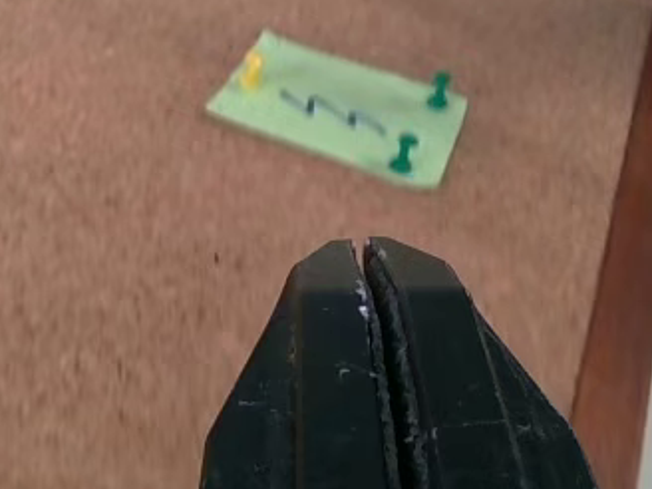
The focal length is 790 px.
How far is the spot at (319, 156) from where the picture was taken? 25.5 centimetres
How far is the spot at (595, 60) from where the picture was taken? 30.8 centimetres
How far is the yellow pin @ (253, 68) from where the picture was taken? 27.5 centimetres
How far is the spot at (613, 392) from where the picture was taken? 21.1 centimetres
